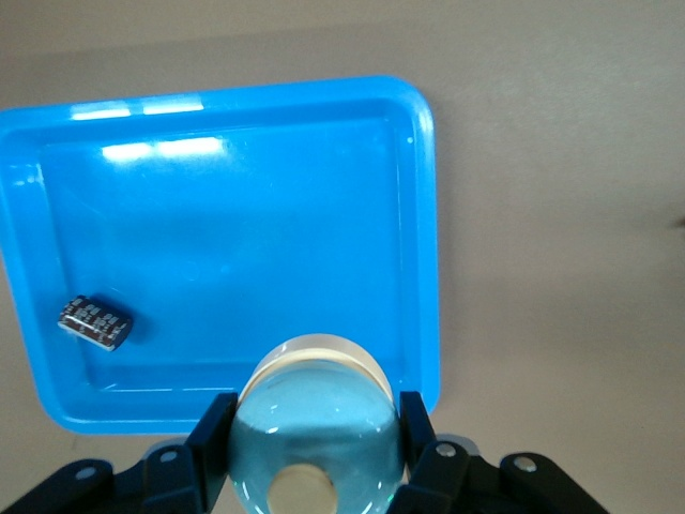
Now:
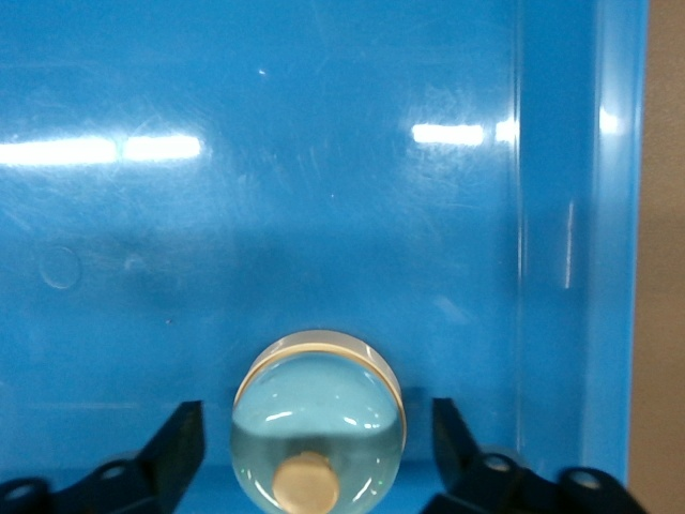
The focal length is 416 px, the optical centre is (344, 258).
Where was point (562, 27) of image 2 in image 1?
[407, 169]
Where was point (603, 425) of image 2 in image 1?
[426, 337]
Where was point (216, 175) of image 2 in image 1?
[260, 227]
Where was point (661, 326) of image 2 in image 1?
[470, 294]
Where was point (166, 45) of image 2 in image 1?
[236, 169]
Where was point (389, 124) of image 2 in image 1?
[338, 204]
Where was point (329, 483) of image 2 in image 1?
moved
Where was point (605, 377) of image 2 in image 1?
[426, 317]
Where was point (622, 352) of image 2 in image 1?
[432, 306]
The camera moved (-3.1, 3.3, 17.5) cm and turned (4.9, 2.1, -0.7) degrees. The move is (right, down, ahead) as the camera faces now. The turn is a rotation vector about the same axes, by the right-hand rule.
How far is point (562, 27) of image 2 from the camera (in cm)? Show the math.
Same point in image 1: (407, 169)
Lens distortion: small
With the camera's turn undone = (407, 169) rotated by (-4.9, -2.1, 0.7) degrees = (392, 207)
Disparity in y = 207 − 27 = 180 px
Pixels from centre = 207 − 258 = -51 px
Depth = (focal length × move down − pixels from centre × move ahead) / disparity = (416 × 3.3 − (-51) × 17.5) / 180 = (1372.8 − (-892.5)) / 180 = 2265.3 / 180 = 12.6 cm
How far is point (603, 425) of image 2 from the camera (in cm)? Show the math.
Same point in image 1: (426, 337)
Lens distortion: small
With the camera's turn undone = (426, 337) rotated by (-4.9, -2.1, 0.7) degrees = (411, 375)
Disparity in x = 411 − 603 = -192 px
Pixels from centre = 411 − 344 = 67 px
Depth = (focal length × move right − pixels from centre × move ahead) / disparity = (416 × (-3.1) − 67 × 17.5) / (-192) = (-1289.6 − 1172.5) / (-192) = -2462.1 / (-192) = 12.8 cm
